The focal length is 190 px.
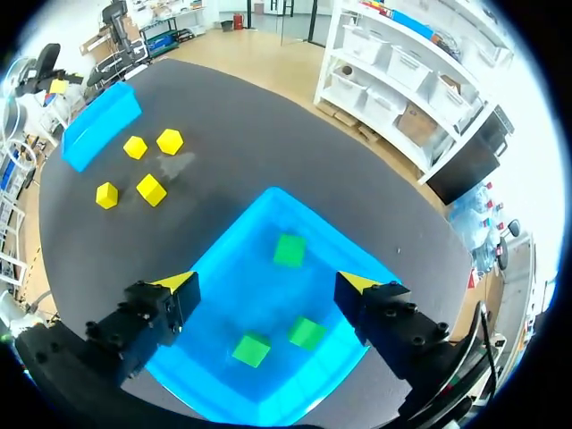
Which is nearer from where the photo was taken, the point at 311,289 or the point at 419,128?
the point at 311,289

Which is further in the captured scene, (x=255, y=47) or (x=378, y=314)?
(x=255, y=47)

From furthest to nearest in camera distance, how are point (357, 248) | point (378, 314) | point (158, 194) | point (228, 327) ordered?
point (158, 194) → point (228, 327) → point (357, 248) → point (378, 314)

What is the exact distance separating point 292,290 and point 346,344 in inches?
4.05

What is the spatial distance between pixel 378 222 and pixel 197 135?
32.9 cm

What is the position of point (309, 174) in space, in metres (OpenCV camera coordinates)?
(0.051, -0.050, 0.271)

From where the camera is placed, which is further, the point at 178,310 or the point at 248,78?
the point at 248,78

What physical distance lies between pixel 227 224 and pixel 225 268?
0.189ft

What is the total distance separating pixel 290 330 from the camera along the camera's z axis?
0.558ft

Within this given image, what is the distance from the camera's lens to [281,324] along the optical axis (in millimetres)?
188

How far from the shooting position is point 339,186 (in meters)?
0.265

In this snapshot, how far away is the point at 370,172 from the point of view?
278mm

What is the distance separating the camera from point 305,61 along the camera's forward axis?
1.791 metres

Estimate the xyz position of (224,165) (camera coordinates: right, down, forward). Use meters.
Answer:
(-0.075, -0.065, 0.272)

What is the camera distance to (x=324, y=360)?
0.168m

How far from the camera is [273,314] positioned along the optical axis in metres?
0.192

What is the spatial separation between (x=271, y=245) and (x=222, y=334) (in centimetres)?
12.5

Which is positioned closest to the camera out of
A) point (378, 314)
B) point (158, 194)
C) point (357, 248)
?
point (378, 314)

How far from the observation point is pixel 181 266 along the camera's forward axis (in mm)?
211

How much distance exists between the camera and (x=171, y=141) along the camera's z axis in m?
0.259

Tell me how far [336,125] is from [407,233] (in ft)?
4.333

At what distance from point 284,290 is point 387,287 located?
0.149 meters

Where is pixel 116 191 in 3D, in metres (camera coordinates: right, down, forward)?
(-0.271, -0.029, 0.239)
